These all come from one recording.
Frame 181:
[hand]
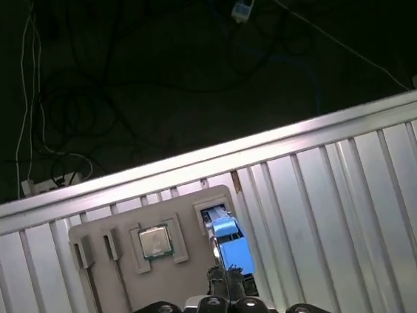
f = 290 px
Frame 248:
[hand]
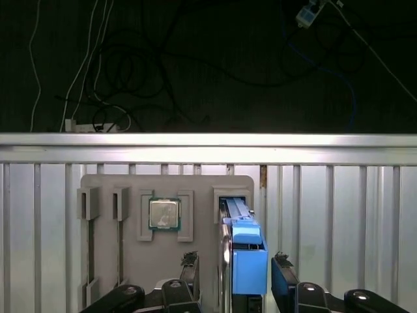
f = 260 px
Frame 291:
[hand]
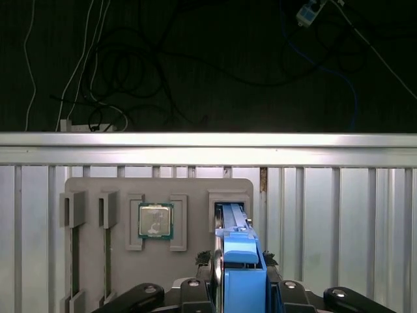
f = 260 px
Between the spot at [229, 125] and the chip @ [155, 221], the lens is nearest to the chip @ [155, 221].
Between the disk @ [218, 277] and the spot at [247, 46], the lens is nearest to the disk @ [218, 277].
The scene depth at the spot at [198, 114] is 3.7 ft.
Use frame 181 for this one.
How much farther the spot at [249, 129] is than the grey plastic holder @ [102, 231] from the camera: 3.0 ft.
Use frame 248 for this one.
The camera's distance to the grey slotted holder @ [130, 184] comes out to 1.0 ft.
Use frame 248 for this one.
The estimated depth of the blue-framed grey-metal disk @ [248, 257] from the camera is 0.5 ft.
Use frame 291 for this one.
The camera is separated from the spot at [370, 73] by 3.6 ft.
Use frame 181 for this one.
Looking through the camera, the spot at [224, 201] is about 1.1 ft away.
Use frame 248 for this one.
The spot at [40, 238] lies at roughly 1.0 ft from the camera.
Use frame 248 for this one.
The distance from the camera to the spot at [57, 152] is 1.0 ft.
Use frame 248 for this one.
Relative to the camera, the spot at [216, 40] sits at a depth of 3.7 ft.
